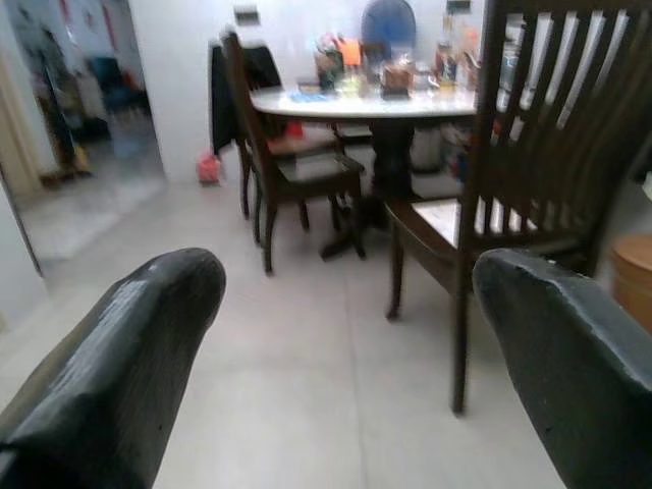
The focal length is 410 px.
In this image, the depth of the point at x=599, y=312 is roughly 6.9 centimetres.
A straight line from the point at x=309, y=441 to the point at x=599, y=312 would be 99.6 centimetres long.
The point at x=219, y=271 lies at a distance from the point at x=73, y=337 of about 4.5 centimetres.
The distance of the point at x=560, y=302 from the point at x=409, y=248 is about 107.0 centimetres.
